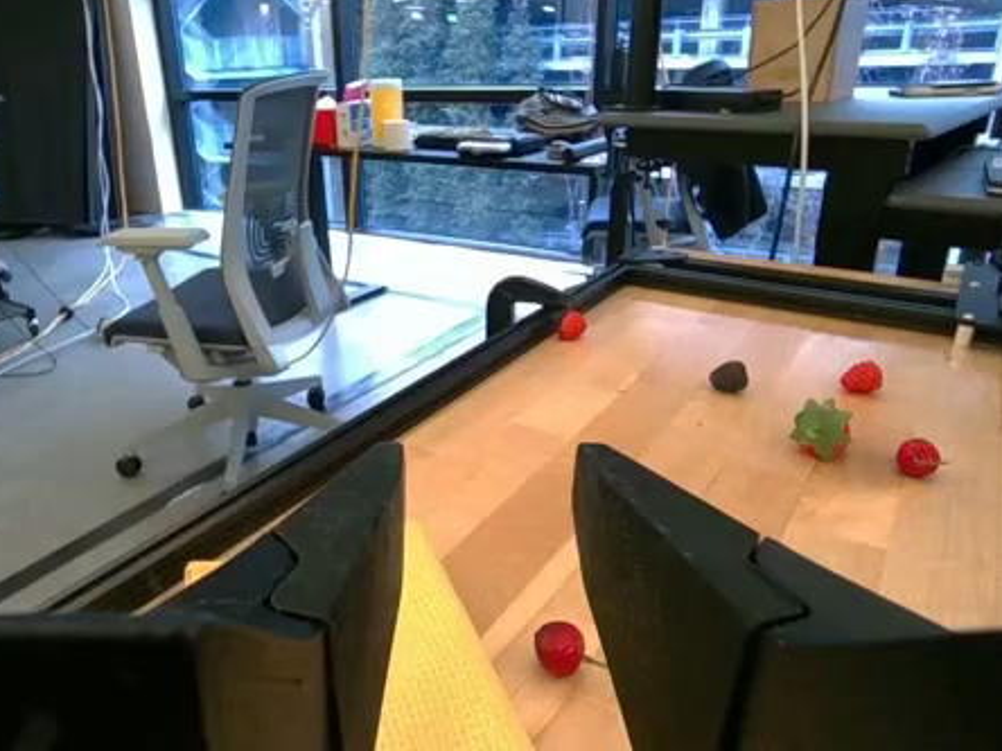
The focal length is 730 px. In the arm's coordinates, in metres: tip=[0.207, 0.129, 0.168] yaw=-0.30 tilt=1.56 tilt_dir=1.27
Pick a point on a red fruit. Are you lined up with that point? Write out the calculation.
Red fruit: pixel (560, 637)
Going straight down, the gripper lands: below the picture
Error right in the picture ≈ 0.046 m
Error up in the picture ≈ 0.157 m
Picture right, in the arm's axes = (cos(yaw), sin(yaw)) = (cos(-0.30), sin(-0.30)) = (0.955, -0.296)
Picture up, in the arm's axes = (-sin(yaw), cos(yaw)) = (0.296, 0.955)
Move = error right * picture right + error up * picture up = 0.046 * (0.955, -0.296) + 0.157 * (0.296, 0.955) = (0.090, 0.136) m
Target = tip + move = (0.207, 0.129) + (0.090, 0.136) = (0.297, 0.265) m
Distance to move = sqrt(0.090^2 + 0.136^2) = 0.163 m
Lined up (within 0.02 m)? 0.163 >= 0.02, so no
